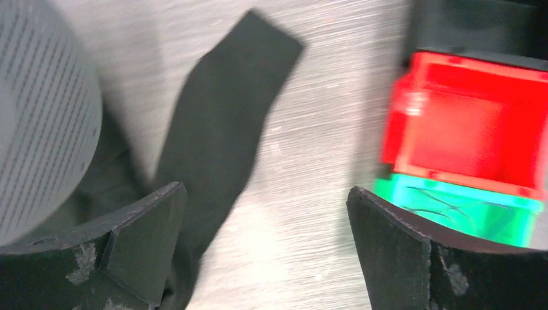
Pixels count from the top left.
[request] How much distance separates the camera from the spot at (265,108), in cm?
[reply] 34.7
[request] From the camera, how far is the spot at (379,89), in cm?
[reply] 34.7
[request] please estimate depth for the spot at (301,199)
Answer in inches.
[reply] 13.8
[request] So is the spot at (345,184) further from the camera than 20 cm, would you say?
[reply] yes
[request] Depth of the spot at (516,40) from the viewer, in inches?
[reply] 13.3
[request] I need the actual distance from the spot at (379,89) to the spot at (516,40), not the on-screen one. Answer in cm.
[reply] 17.5
